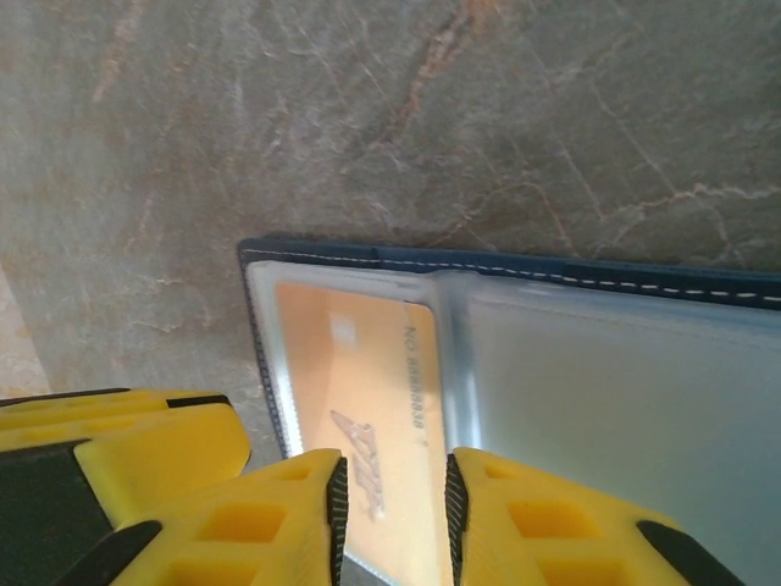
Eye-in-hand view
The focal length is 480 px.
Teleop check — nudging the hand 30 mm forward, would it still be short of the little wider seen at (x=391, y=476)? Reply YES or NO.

NO

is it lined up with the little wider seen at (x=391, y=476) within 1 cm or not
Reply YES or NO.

NO

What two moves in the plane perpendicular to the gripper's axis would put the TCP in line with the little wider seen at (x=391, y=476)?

left 1 mm, down 23 mm

